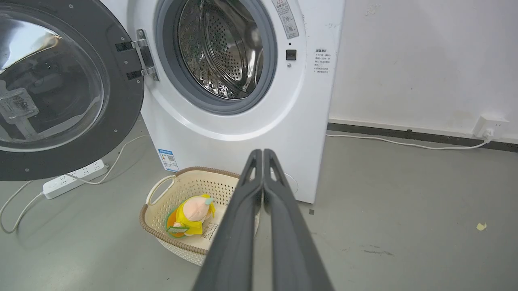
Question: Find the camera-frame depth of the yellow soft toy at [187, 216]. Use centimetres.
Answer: From the viewpoint of this photo, the yellow soft toy at [187, 216] is 51.9 cm away.

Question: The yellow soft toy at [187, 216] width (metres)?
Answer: The width of the yellow soft toy at [187, 216] is 0.097 m.

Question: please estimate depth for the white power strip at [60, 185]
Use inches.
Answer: The depth of the white power strip at [60, 185] is 31.3 in.

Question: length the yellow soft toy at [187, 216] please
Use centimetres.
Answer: At full length, the yellow soft toy at [187, 216] measures close to 14.5 cm.

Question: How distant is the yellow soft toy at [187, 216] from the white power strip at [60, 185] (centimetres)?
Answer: The distance separating the white power strip at [60, 185] and the yellow soft toy at [187, 216] is roughly 69.8 cm.

